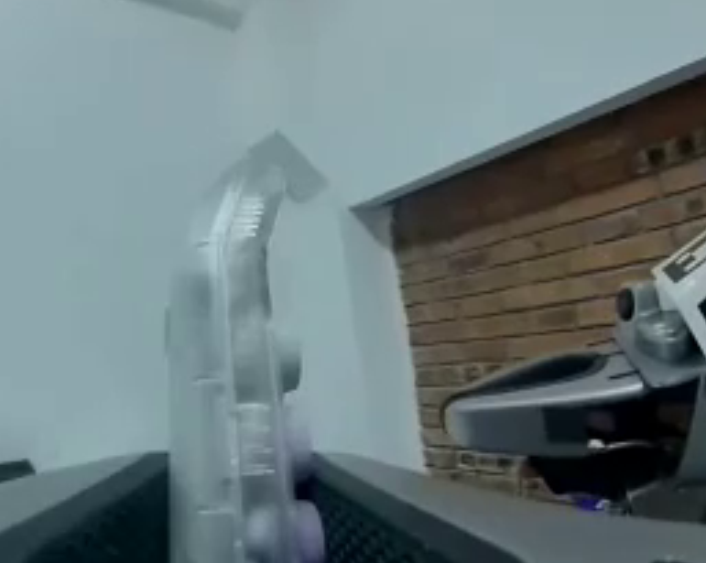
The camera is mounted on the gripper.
- Give me the range from the camera to pixel x=56, y=182. Measure in cm.
= 77.3
- Is the distance from the camera to pixel x=116, y=28 greater than the distance to pixel x=34, y=59?
= Yep
- what is distance of pixel x=100, y=59 to the camera
Measure in cm.
= 90.6
- What is the distance between the camera and pixel x=199, y=152? Measure in cm.
= 109.7
- If I'm looking through this camera, how far away is pixel x=155, y=212? Measure in cm.
= 95.8
- Range to pixel x=575, y=70? Measure in cm.
= 88.4
- distance pixel x=575, y=70 and pixel x=34, y=59
Measure in cm.
= 132.3
